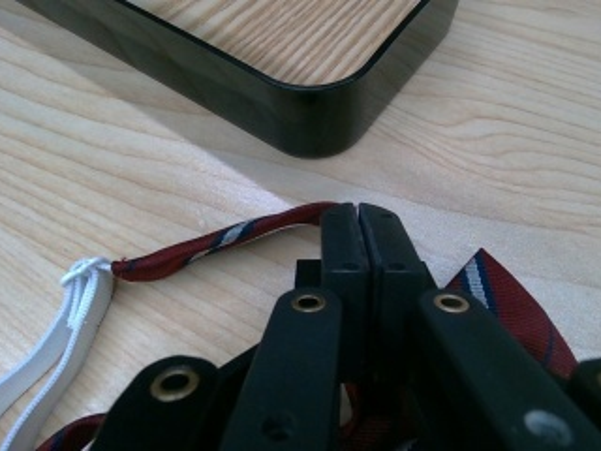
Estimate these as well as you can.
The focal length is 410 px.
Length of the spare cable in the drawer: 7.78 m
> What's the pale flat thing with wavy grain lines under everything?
a wood-grain tabletop
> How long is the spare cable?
The spare cable is 7.78 m long.
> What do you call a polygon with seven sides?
a heptagon
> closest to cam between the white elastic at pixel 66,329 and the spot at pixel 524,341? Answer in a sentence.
In the depth comparison of the white elastic at pixel 66,329 and the spot at pixel 524,341, the closer one is the spot at pixel 524,341.
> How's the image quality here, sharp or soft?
a bit soft and grainy
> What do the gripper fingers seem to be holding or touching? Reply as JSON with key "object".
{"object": "striped fabric"}
